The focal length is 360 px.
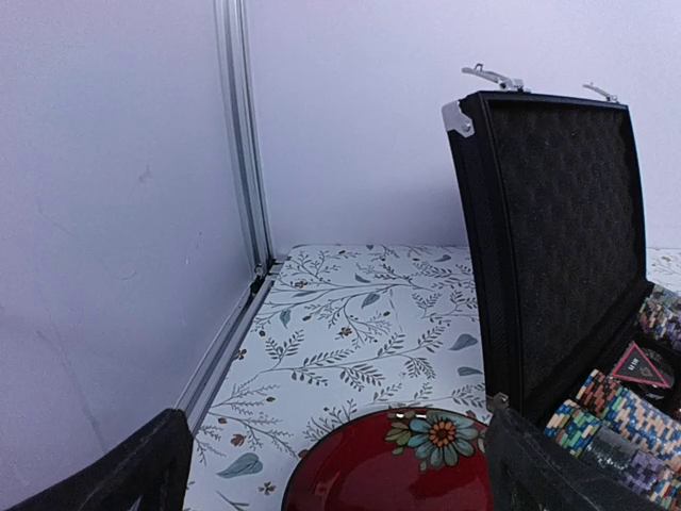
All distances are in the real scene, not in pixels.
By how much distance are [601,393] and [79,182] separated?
0.403 meters

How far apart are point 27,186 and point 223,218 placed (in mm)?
278

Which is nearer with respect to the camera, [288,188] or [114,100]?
[114,100]

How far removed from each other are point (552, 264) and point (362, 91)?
0.318 m

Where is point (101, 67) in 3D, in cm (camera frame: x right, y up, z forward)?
(-18.2, 14.1, 21.5)

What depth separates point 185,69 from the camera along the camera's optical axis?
13.18 inches

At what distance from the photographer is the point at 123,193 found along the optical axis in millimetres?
261

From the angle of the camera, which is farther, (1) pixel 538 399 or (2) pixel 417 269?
(2) pixel 417 269

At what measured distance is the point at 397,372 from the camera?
303mm

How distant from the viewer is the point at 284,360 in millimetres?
327

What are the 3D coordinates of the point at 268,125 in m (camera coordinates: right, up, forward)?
(-0.093, 0.169, 0.463)

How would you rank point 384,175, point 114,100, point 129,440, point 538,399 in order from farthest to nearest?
point 384,175 > point 114,100 > point 538,399 > point 129,440

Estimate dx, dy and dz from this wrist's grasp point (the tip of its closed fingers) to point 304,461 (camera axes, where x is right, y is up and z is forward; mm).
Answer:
(-22, -86, 116)

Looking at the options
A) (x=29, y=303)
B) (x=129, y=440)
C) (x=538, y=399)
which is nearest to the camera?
(x=129, y=440)

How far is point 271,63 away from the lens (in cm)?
42.5

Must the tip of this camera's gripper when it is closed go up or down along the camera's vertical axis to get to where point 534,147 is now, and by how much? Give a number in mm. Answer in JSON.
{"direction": "up", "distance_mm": 118}

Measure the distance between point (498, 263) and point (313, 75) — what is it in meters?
0.353

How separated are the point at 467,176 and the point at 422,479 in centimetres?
19.2

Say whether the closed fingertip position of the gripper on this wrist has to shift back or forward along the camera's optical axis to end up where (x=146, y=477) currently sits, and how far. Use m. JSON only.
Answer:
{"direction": "back", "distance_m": 0.026}

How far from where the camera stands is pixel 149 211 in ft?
0.974

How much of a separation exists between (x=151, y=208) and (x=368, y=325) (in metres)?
0.240

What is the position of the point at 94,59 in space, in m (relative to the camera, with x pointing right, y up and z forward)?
(-0.184, 0.145, 0.205)

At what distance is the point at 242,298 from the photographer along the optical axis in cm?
48.5

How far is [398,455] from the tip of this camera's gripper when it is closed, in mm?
160

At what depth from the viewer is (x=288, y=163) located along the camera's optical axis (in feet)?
1.591

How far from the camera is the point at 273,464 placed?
0.227 metres

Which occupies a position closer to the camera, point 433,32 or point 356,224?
point 433,32
